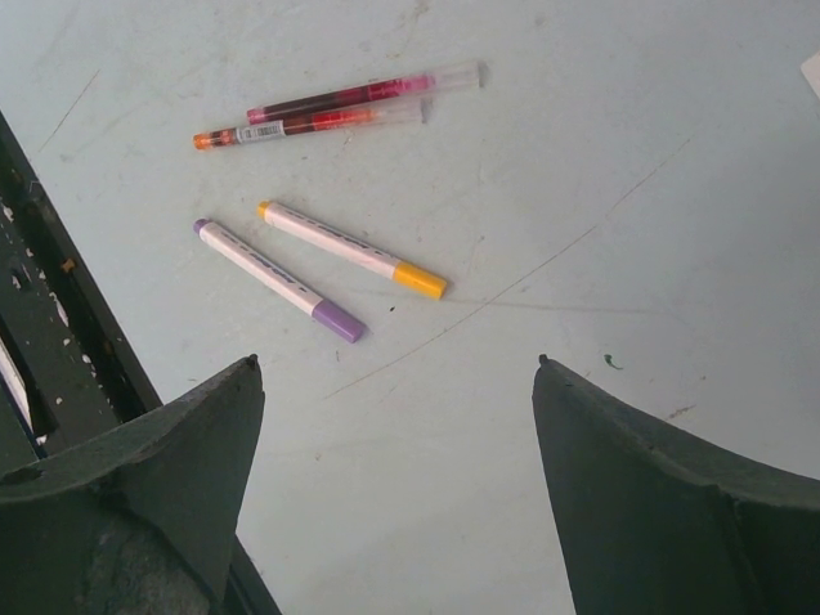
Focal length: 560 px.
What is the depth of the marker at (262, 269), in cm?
34.7
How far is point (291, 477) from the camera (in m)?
0.34
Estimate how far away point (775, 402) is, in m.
0.31
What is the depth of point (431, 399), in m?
0.33
